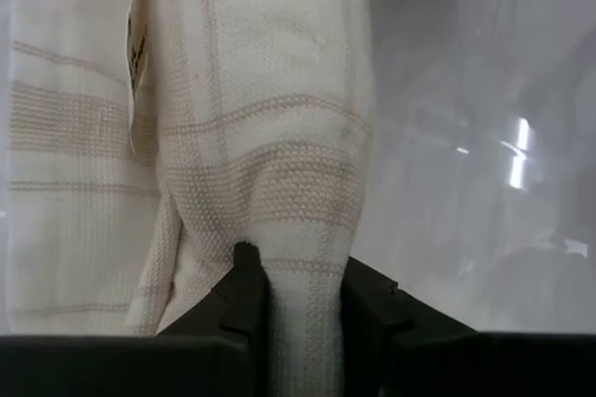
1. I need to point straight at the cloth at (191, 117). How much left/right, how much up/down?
Left 3.1 centimetres; up 4.2 centimetres
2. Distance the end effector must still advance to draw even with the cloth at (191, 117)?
2.2 centimetres
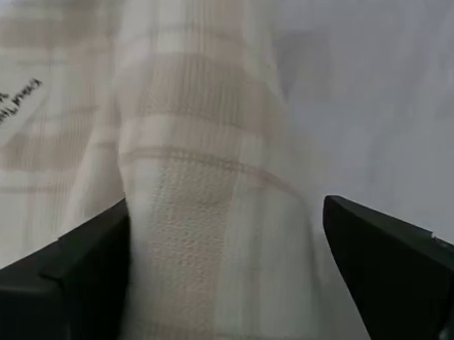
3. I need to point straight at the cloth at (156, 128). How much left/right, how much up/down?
Left 2.3 centimetres; up 3.1 centimetres
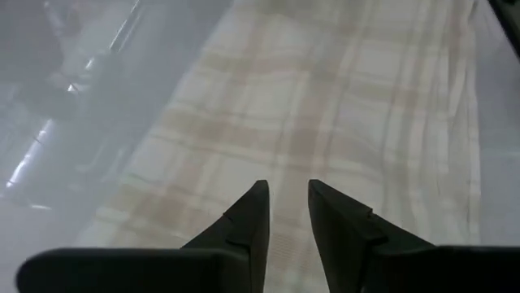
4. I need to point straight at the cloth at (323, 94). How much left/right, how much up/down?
Right 4.6 centimetres; up 2.1 centimetres
